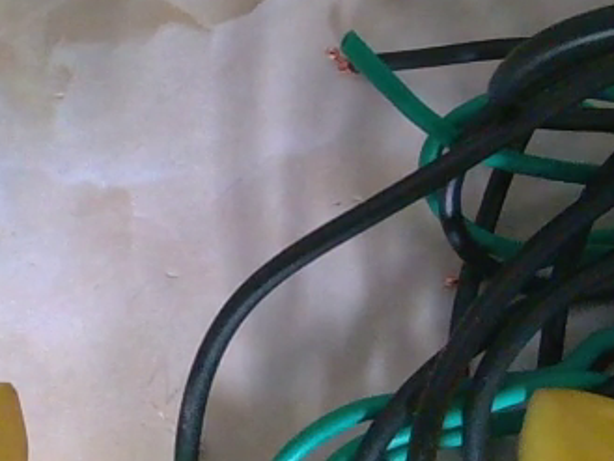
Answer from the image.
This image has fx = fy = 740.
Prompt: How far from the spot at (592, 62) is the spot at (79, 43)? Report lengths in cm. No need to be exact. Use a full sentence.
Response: The 3D distance between the spot at (79, 43) and the spot at (592, 62) comes to 9 centimetres.

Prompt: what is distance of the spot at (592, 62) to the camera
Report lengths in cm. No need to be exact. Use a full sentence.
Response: In this image, the depth of the spot at (592, 62) is roughly 8 centimetres.

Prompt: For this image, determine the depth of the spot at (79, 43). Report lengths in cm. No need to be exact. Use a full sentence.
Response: The spot at (79, 43) lies at roughly 13 centimetres from the camera.

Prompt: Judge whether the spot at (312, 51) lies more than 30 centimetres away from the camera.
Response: No.

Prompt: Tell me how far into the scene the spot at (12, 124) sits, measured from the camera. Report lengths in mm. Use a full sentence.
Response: The distance from the camera to the spot at (12, 124) is 127 millimetres.

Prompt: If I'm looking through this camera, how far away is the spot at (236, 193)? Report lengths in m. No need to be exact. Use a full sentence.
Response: Looking through the camera, the spot at (236, 193) is about 0.12 metres away.

